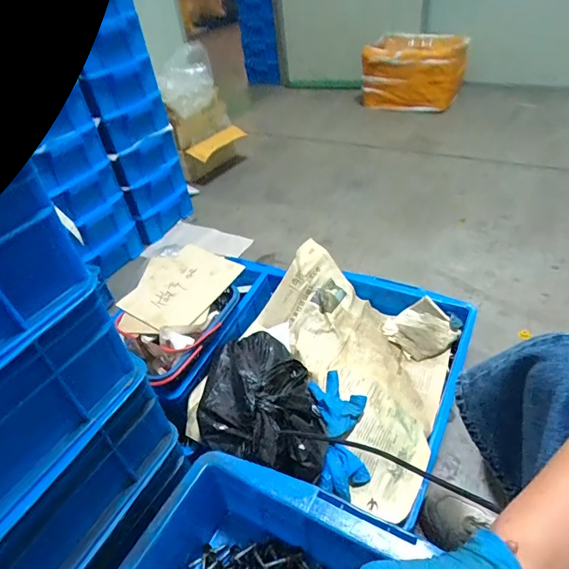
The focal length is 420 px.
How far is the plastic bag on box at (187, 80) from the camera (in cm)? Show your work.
Opposite edges: (179, 47), (198, 112)
Actual size ≈ 24.9 cm
Size in pixels = √((198 − 179)² + (112 − 47)²) = 68 px
Depth = focal length × actual size / size in pixels = 420 × 24.9 / 68 = 153.8 cm
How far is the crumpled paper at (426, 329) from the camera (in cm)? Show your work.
Opposite edges: (401, 311), (443, 352)
Actual size ≈ 12.7 cm
Size in pixels = √((443 − 401)² + (352 − 311)²) = 59 px
Depth = focal length × actual size / size in pixels = 420 × 12.7 / 59 = 90.4 cm
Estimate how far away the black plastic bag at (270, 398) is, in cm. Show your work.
Opposite edges: (198, 401), (327, 445)
Actual size ≈ 20.8 cm
Size in pixels = √((327 − 198)² + (445 − 401)²) = 136 px
Depth = focal length × actual size / size in pixels = 420 × 20.8 / 136 = 64.2 cm
